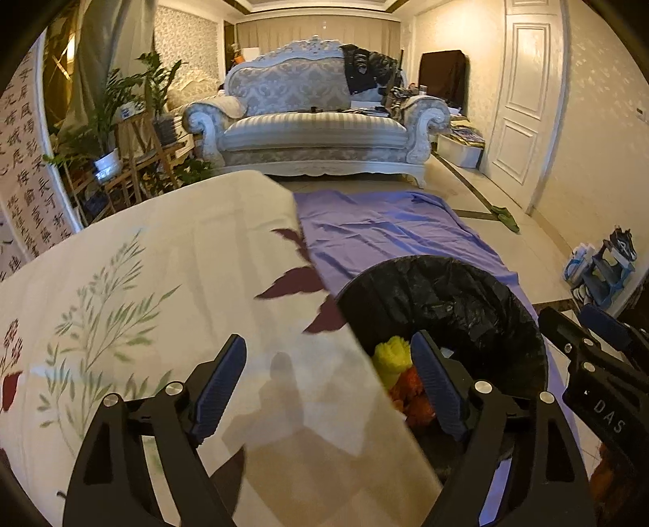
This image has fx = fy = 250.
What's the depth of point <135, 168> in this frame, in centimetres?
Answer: 93.4 cm
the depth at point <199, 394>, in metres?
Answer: 0.067 m
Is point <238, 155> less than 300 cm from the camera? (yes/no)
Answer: Yes
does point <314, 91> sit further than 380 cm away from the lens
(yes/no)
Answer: No
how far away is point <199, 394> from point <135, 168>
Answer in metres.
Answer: 1.435 m
